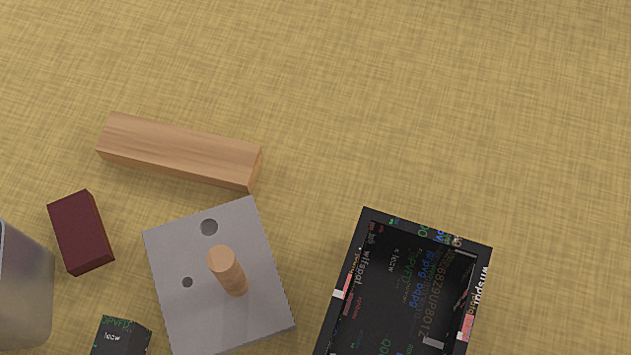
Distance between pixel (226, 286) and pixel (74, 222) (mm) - 122 mm
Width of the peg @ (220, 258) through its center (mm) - 15 mm
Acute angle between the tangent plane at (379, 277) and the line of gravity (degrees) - 90 degrees
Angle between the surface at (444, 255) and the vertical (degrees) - 0 degrees
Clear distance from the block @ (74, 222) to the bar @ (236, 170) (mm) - 28 mm
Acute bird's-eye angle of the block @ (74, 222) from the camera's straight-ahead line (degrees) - 22 degrees
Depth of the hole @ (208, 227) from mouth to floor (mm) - 6 mm
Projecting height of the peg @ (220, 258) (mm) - 65 mm
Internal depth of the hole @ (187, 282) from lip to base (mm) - 5 mm
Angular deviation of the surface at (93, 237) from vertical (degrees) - 90 degrees
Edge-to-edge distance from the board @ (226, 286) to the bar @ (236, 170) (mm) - 5 mm
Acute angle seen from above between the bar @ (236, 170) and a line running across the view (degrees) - 15 degrees
